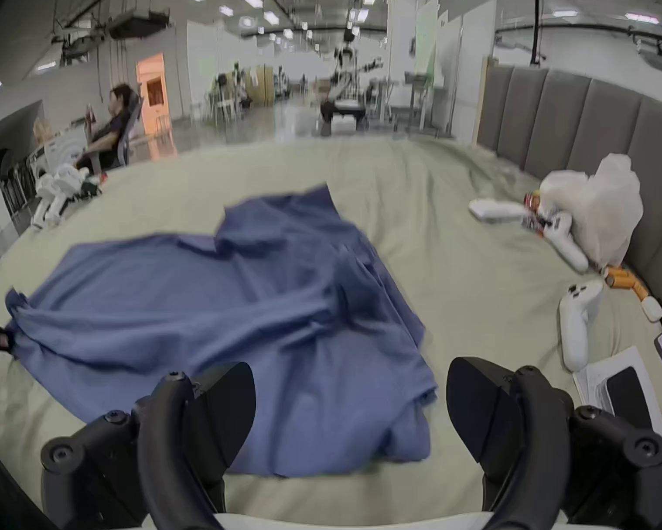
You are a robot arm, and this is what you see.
In this image, the depth of the spot at pixel column 308, row 291 is roughly 0.256 metres.
In this image, the depth of the spot at pixel column 229, row 124 is roughly 4.156 metres.
In this image, the depth of the spot at pixel column 516, row 83 is roughly 0.475 metres.
In this image, the depth of the spot at pixel column 454, row 289 is roughly 0.267 metres.
In this image, the depth of the spot at pixel column 291, row 273 is roughly 0.285 metres.
